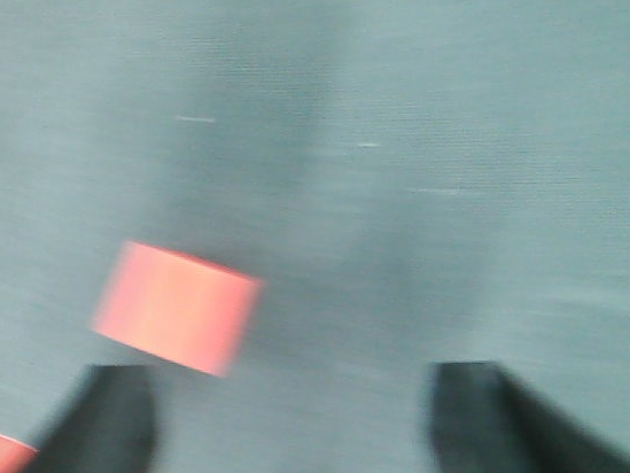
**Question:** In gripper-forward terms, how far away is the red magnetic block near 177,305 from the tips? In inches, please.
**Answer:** It's 2.8 inches.

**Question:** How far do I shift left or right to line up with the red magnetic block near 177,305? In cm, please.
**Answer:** Roughly 3.7 centimetres left for the red magnetic block near 177,305.

